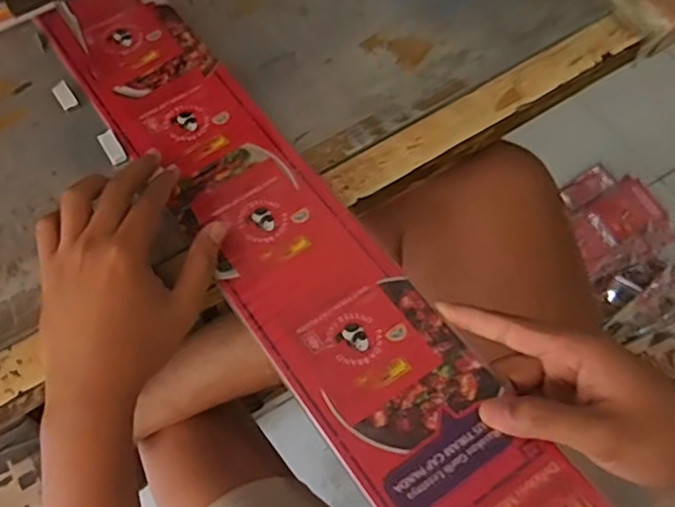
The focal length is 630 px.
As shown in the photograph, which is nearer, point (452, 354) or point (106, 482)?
point (106, 482)

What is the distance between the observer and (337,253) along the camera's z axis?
0.44 metres

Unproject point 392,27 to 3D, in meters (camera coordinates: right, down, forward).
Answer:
(0.042, -0.188, 0.541)

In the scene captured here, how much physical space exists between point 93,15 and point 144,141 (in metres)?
0.15

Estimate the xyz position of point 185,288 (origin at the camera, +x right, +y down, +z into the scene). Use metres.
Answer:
(-0.099, 0.023, 0.398)

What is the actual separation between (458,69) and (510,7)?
0.08 metres

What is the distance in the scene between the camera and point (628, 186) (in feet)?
4.81

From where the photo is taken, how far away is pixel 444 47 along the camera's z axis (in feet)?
1.75

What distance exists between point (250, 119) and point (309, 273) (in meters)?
0.14

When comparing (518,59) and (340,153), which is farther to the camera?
(518,59)

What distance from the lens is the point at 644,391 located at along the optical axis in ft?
1.22

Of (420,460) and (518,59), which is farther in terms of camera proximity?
(518,59)

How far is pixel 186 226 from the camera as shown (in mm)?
441

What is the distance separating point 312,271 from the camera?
0.43 m

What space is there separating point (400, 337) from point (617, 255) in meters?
1.19

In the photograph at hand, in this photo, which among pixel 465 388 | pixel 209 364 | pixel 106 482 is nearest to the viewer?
pixel 106 482

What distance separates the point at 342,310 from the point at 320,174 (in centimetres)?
11.3

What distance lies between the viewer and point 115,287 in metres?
0.37

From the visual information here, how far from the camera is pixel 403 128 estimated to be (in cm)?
49.9

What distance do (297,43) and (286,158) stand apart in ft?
0.37

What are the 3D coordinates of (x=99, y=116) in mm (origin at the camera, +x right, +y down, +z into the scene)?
(-190, -108, 482)

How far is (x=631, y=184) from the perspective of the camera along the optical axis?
4.824ft

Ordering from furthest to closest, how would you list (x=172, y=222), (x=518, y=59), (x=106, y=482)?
(x=518, y=59), (x=172, y=222), (x=106, y=482)
